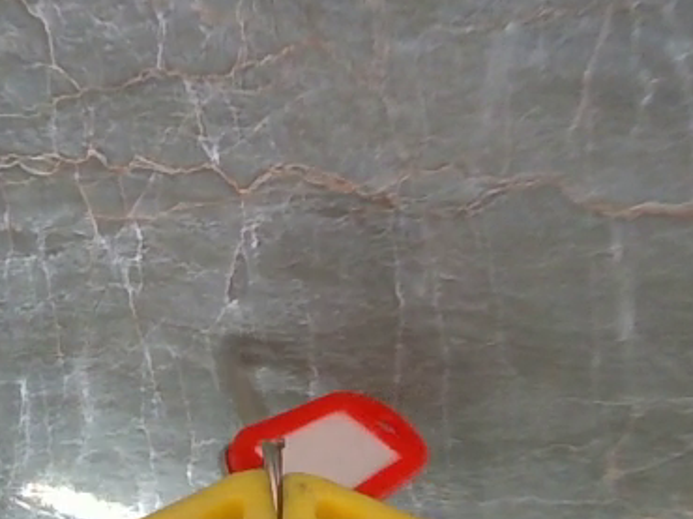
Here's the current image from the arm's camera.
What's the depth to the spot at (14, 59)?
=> Close to 5.9 inches.
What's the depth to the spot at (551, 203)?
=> Close to 5.9 inches.
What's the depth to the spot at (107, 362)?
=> Close to 5.9 inches.
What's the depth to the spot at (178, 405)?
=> Close to 5.9 inches.
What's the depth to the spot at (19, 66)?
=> Close to 5.9 inches.
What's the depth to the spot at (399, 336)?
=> Close to 5.9 inches.
